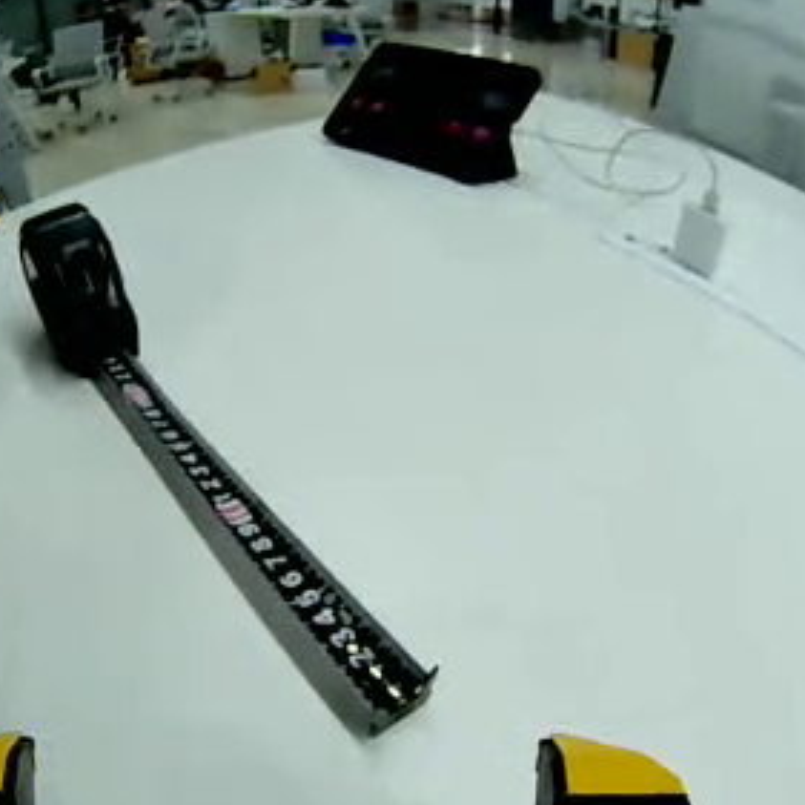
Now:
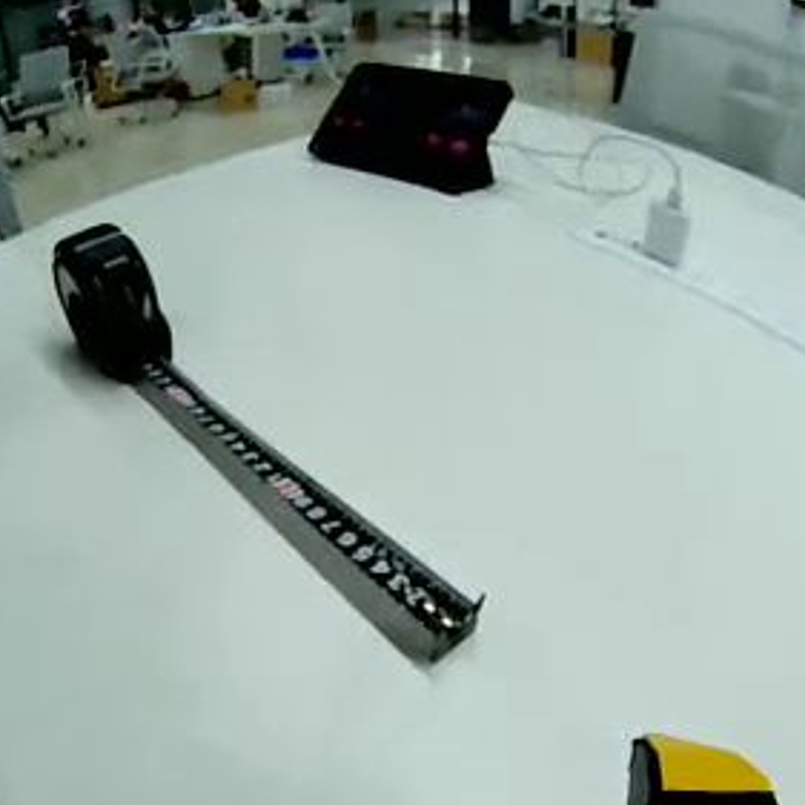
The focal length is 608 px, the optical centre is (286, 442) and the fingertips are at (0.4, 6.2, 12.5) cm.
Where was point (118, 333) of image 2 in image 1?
[81, 323]
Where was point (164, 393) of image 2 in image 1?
[122, 391]
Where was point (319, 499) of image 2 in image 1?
[267, 528]
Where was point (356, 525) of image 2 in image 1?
[304, 563]
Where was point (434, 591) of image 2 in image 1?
[383, 653]
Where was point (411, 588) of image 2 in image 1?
[356, 646]
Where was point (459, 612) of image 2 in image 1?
[410, 680]
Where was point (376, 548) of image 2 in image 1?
[323, 593]
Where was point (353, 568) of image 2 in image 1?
[293, 617]
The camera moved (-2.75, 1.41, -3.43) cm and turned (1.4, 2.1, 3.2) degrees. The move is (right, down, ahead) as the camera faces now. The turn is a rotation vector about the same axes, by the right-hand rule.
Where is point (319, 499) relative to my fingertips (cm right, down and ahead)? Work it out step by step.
Match in image 1: (267, 528)
Lens distortion: small
Without the rotation = (267, 528) rotated by (-1.4, -2.1, -3.2) degrees = (250, 545)
Shift in x = 250 - 319 = -69 px
Pixels from centre = 250 - 286 = -36 px
Depth = (focal length × move right - pixels from centre × move ahead) / shift = (608 × (-2.75) - (-36) × (-3.43)) / (-69) = (-1672 - 123.48) / (-69) = -1795.48 / (-69) = 26.0 cm
Right of the camera = (x - centre x) × depth / focal length = (319 - 286) × 26.0 / 608 = 1.4 cm
Down from the camera = (y - centre y) × depth / focal length = (499 - 442) × 26.0 / 608 = 2.4 cm
From the fingertips = (right, down, depth) - fingertips = (1.4, 2.4, 26.0) - (0.4, 6.2, 12.5) = (1.0, -3.8, 13.5) cm
Would closing now pinch that exact spot? no
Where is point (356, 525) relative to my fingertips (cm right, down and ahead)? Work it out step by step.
Match in image 1: (304, 563)
Lens distortion: small
Without the rotation = (304, 563) rotated by (-1.4, -2.1, -3.2) degrees = (289, 578)
Shift in x = 289 - 356 = -67 px
Pixels from centre = 289 - 286 = 3 px
Depth = (focal length × move right - pixels from centre × move ahead) / shift = (608 × (-2.75) - 3 × (-3.43)) / (-67) = (-1672 - (-10.29)) / (-67) = -1661.71 / (-67) = 24.8 cm
Right of the camera = (x - centre x) × depth / focal length = (356 - 286) × 24.8 / 608 = 2.9 cm
Down from the camera = (y - centre y) × depth / focal length = (525 - 442) × 24.8 / 608 = 3.4 cm
From the fingertips = (right, down, depth) - fingertips = (2.9, 3.4, 24.8) - (0.4, 6.2, 12.5) = (2.5, -2.8, 12.3) cm
Would closing now pinch that exact spot? no
